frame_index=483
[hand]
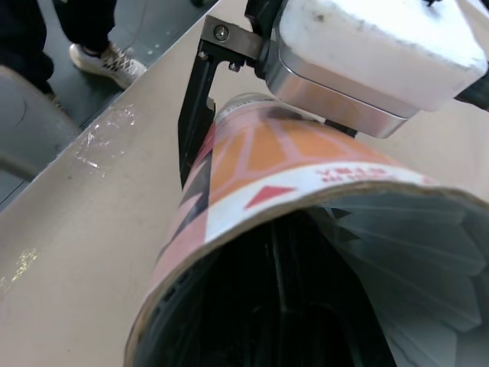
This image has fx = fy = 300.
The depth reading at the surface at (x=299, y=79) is 73mm.
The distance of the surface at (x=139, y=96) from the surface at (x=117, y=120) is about 24mm.
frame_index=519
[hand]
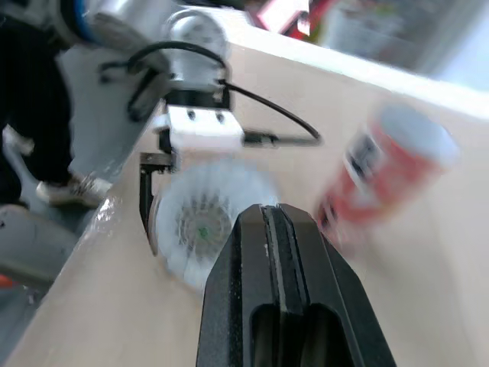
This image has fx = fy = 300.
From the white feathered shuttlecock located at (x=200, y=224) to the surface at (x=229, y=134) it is 66mm.
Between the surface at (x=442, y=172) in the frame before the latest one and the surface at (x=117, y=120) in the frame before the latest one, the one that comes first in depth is the surface at (x=117, y=120) in the frame before the latest one.
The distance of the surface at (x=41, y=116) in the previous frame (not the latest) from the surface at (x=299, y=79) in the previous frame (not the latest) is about 360mm.
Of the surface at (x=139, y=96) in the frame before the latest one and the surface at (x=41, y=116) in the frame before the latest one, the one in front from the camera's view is the surface at (x=139, y=96) in the frame before the latest one.
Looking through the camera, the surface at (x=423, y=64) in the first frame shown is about 64mm away.
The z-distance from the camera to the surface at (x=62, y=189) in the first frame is 170mm.
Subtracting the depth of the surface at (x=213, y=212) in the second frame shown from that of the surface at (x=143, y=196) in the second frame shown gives 33mm.
